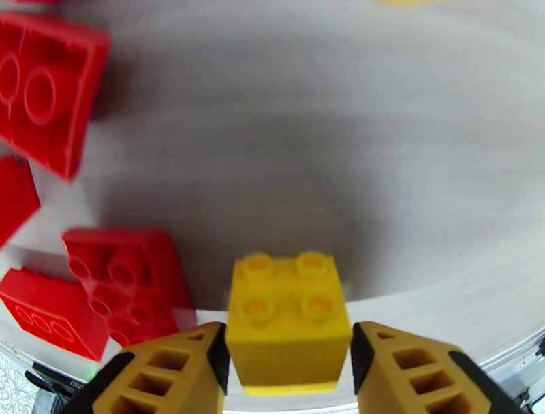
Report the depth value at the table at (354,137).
7.2 centimetres

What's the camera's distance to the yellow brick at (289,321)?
6.6 centimetres

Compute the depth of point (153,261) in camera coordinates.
6.8 centimetres

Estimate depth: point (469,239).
9.1 centimetres

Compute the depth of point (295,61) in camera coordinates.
6.2 centimetres

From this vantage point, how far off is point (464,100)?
6.7 centimetres

